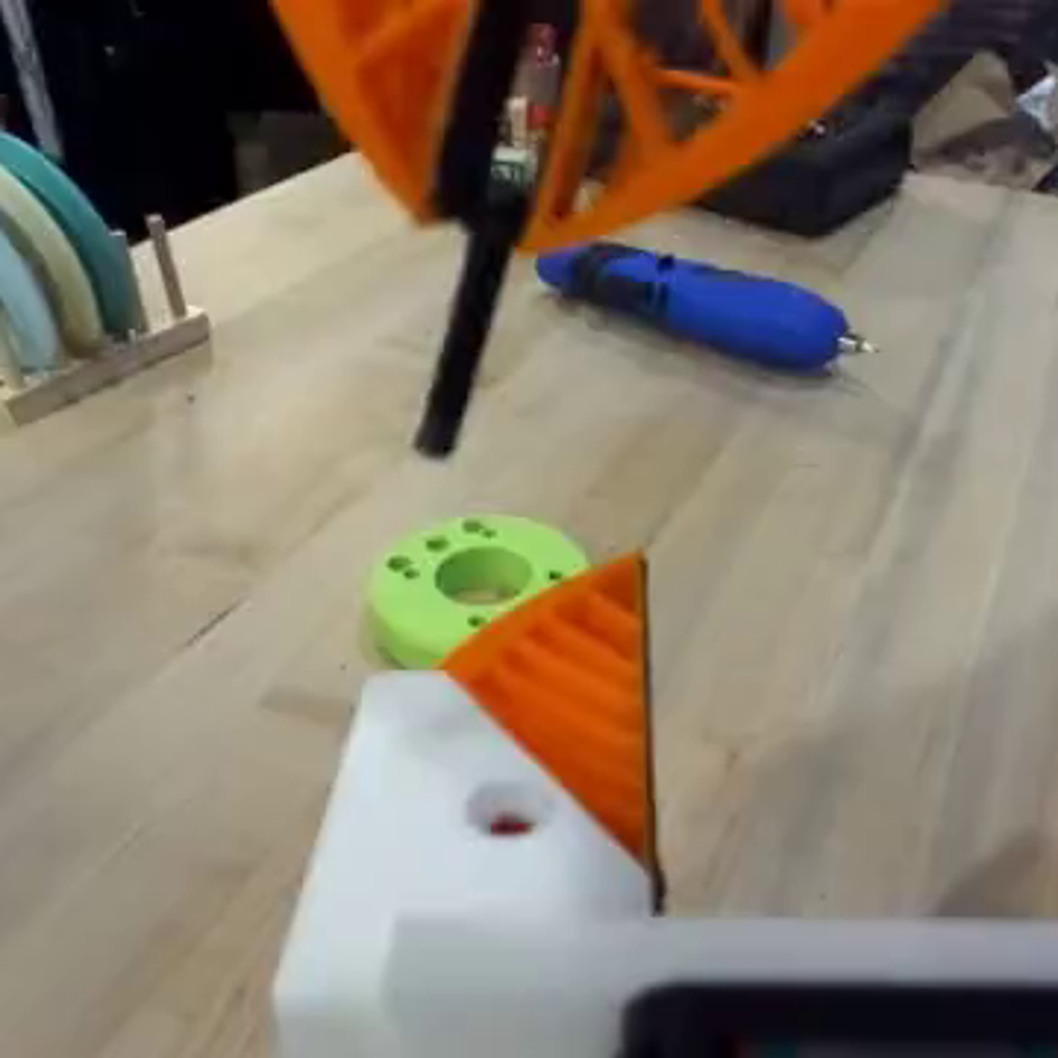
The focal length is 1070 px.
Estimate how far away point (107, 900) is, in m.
0.321
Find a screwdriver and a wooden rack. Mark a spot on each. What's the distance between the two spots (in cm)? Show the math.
Screwdriver: at (686, 304), depth ≈ 62.2 cm
Wooden rack: at (110, 368), depth ≈ 57.3 cm
Offset in the image plane ≈ 31.3 cm
Depth offset = 62.2 − 57.3 = 4.9 cm
Distance = √(offset in the image plane² + depth offset²) = √(31.3² + 4.9²) = 31.7 cm
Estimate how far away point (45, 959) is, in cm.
30.5
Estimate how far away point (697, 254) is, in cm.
76.3
